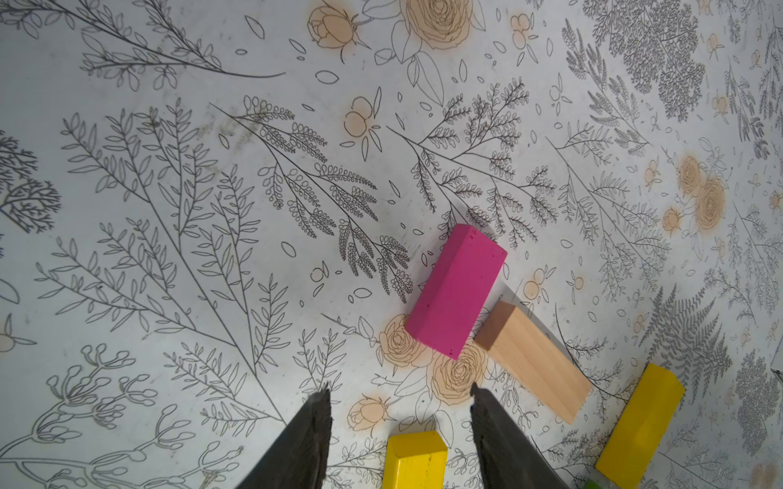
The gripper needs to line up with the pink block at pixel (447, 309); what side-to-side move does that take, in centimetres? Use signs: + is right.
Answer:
+2.6
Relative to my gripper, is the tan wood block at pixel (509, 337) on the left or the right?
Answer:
right
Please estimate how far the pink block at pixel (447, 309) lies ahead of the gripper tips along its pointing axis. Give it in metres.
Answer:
0.047
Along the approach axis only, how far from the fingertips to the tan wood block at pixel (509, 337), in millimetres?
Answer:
53
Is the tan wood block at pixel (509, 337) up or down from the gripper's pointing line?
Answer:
down
